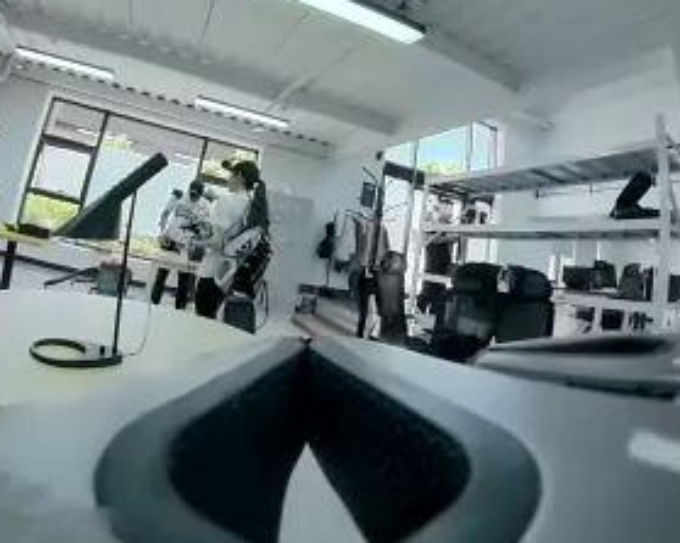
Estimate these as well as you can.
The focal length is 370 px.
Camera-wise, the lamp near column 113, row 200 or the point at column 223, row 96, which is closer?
lamp near column 113, row 200

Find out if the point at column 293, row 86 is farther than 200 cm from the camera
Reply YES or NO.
YES

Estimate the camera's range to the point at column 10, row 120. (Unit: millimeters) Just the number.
3427

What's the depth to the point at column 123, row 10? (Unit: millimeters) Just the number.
2212

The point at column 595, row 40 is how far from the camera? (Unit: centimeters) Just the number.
201.1

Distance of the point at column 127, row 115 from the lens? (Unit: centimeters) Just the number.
423.1

